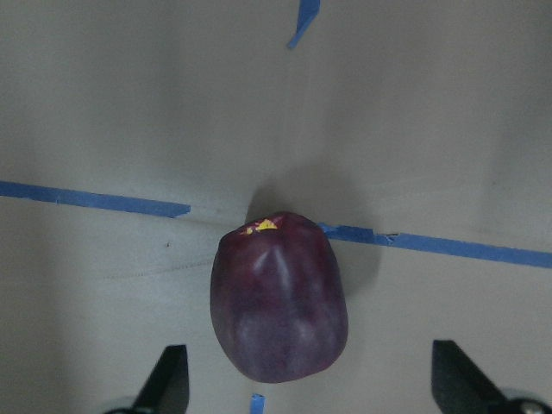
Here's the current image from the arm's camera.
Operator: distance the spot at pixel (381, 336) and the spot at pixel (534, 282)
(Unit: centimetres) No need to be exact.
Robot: About 10 centimetres
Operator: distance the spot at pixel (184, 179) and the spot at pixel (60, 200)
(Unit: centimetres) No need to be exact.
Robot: About 8 centimetres
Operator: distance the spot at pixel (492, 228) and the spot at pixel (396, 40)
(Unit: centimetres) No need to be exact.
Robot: About 12 centimetres
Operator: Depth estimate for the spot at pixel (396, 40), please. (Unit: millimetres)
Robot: About 200 millimetres
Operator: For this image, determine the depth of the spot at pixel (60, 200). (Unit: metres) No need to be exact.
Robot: About 0.25 metres
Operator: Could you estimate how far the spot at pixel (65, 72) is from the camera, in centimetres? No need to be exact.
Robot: About 22 centimetres
